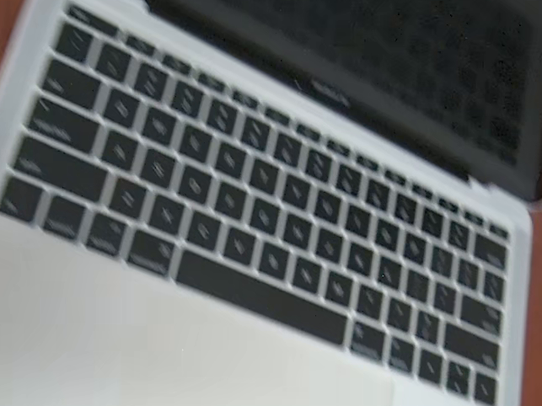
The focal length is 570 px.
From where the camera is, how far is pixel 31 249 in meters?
0.217

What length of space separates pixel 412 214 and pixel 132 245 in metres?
0.166

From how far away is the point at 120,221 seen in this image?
0.786 ft

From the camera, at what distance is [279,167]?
0.965 feet

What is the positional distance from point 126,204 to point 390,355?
0.154 meters

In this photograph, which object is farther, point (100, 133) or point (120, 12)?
point (120, 12)

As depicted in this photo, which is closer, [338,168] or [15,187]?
[15,187]

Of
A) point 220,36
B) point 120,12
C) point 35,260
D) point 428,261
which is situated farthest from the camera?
point 428,261

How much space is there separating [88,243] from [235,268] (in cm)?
7.0

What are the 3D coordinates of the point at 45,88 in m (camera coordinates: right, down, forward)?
(-0.097, -0.046, 0.236)

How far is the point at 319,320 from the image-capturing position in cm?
28.3

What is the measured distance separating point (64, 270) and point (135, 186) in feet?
0.158

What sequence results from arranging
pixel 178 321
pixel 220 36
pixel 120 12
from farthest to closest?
pixel 220 36, pixel 120 12, pixel 178 321

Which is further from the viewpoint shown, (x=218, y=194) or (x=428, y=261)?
(x=428, y=261)

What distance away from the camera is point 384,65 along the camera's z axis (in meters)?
0.305

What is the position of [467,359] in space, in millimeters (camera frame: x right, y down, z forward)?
(104, 82, 328)

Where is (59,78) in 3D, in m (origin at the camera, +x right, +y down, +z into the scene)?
(-0.093, -0.050, 0.241)

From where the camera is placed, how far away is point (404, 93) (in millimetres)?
319

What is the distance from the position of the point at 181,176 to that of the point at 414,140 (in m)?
0.151

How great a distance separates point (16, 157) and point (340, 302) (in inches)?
6.63

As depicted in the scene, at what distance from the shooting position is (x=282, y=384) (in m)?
0.263

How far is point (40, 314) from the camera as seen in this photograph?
212mm

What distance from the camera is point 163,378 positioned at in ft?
0.762
